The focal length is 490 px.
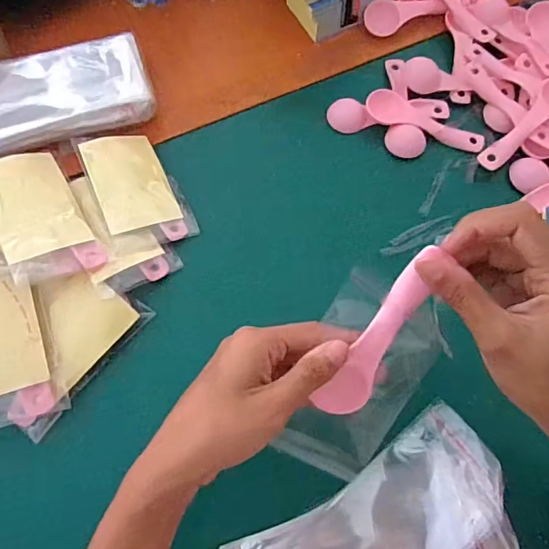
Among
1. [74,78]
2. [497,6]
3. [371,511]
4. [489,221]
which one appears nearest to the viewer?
[489,221]

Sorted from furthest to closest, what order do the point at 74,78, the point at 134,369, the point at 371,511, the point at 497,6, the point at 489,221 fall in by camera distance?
the point at 497,6, the point at 74,78, the point at 134,369, the point at 371,511, the point at 489,221

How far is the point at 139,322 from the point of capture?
38.5 cm

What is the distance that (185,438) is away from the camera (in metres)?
0.247

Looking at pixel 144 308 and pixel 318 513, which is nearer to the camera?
pixel 318 513

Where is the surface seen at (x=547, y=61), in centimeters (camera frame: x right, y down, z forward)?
(25.7, -20.1, 44.3)

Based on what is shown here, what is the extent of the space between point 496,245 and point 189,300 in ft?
0.798

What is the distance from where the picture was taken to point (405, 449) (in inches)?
13.53

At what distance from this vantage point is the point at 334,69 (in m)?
0.468

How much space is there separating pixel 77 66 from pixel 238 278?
0.243 metres

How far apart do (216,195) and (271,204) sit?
0.049 meters

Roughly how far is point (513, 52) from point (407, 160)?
0.158 metres

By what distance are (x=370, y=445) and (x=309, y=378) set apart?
7.5 centimetres

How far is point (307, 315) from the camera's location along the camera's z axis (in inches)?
16.25

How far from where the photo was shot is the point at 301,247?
420 millimetres

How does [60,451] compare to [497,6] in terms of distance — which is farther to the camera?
[497,6]

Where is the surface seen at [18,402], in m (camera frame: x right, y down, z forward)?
(-0.179, 0.089, 0.351)

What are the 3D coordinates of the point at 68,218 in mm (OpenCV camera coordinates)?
(-159, -44, 376)

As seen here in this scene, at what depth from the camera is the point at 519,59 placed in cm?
45.2

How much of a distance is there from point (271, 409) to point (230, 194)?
0.740 ft

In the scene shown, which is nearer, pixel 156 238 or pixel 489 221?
pixel 489 221

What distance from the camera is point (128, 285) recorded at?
383 mm

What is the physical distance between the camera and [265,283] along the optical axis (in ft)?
1.358
